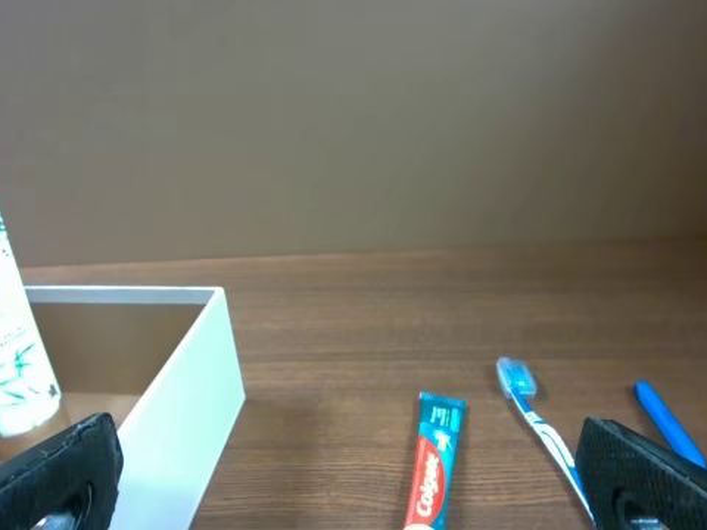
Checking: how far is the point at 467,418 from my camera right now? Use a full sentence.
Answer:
The distance between the lens and the point at 467,418 is 0.352 m.
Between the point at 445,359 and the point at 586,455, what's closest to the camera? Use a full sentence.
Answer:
Out of the point at 445,359 and the point at 586,455, closest to the camera is the point at 586,455.
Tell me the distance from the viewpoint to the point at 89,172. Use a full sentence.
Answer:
Measured from the camera, the point at 89,172 is 0.582 m away.
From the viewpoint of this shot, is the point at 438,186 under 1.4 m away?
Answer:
yes
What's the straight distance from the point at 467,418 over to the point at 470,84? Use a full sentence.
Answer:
Taking depth into account, the point at 467,418 and the point at 470,84 are 0.374 m apart.
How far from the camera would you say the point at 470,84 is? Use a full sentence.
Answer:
The camera sees the point at 470,84 at a depth of 0.540 m.
